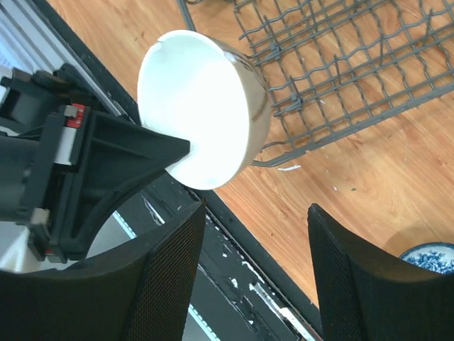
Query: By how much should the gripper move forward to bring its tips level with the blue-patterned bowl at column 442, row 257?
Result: Approx. 8.1cm.
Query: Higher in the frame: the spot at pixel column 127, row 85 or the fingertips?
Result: The spot at pixel column 127, row 85 is higher in the frame.
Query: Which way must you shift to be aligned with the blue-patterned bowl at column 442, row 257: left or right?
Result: Right, that's it.
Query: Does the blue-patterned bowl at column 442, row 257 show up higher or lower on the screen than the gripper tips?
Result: In the image, the blue-patterned bowl at column 442, row 257 appears lower than the gripper tips.
